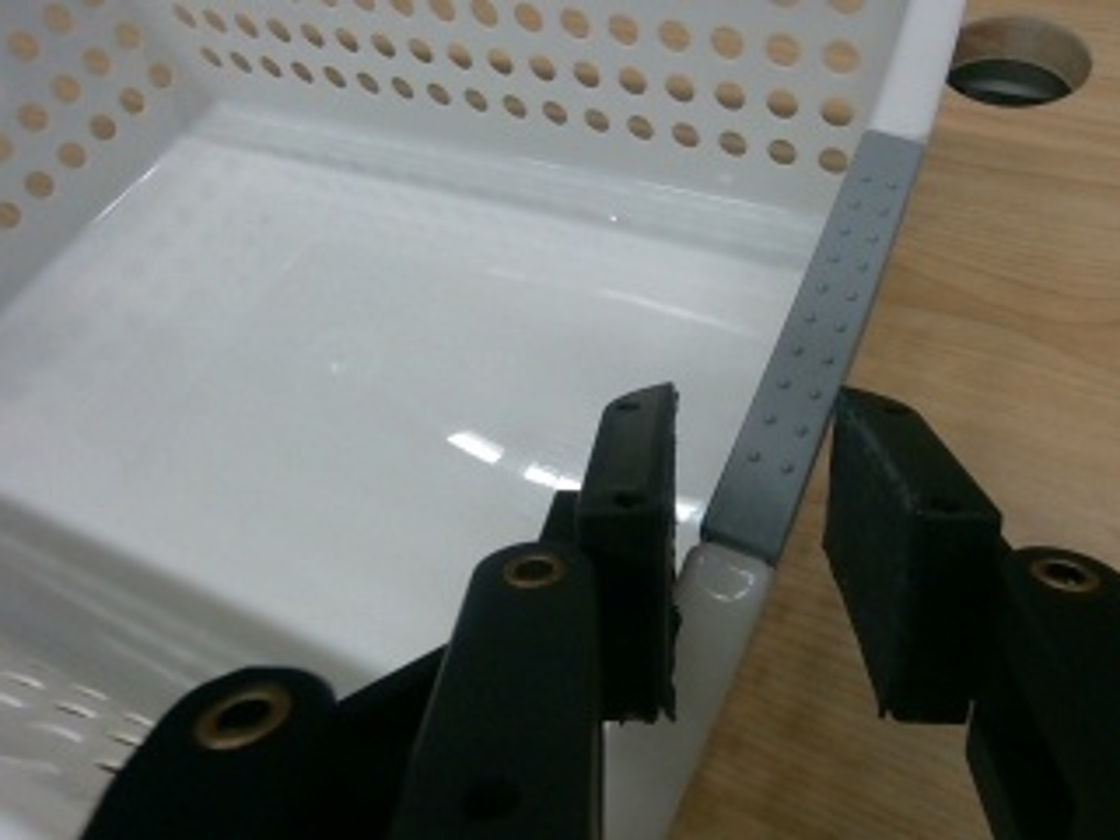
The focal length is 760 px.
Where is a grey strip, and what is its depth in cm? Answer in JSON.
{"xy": [764, 481], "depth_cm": 9.4}
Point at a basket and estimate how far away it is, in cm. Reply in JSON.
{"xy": [348, 229], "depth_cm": 25.6}
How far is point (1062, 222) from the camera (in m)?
0.219
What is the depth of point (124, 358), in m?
0.241
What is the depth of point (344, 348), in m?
0.230
